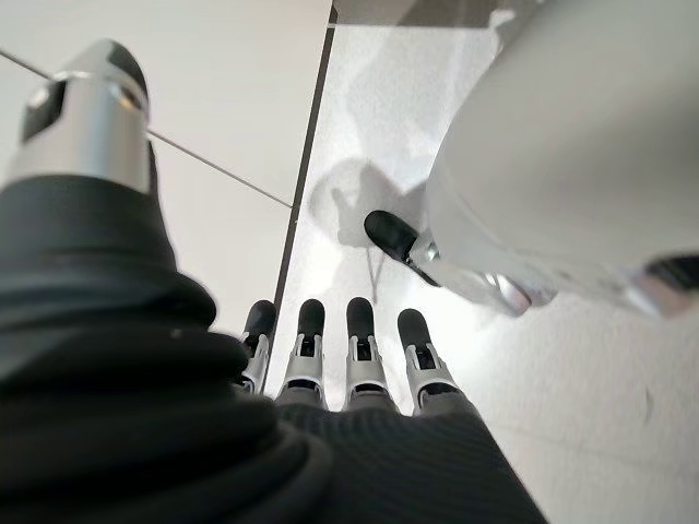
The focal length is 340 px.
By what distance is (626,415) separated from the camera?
0.547 metres

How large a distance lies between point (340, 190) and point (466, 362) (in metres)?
0.386

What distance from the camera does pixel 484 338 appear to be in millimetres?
598

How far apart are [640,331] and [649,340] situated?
1.7 cm

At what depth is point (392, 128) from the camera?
66.9cm

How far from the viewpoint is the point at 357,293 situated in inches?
25.73

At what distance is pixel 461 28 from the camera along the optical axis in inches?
26.29

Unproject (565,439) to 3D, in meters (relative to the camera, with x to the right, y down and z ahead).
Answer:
(0.379, 0.313, 0.560)

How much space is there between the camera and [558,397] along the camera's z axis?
0.567 meters

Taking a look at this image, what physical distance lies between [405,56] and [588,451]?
0.746 metres

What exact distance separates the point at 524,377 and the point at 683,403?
22.1 centimetres

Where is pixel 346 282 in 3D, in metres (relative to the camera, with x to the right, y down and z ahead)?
(0.039, 0.078, 0.660)

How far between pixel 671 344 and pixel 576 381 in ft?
0.486

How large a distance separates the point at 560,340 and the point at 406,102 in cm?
49.7

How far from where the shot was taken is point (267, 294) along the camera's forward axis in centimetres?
60.8

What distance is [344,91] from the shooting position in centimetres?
68.8

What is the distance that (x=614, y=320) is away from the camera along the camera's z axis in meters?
0.560

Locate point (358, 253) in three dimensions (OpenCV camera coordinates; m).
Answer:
(0.063, 0.023, 0.659)
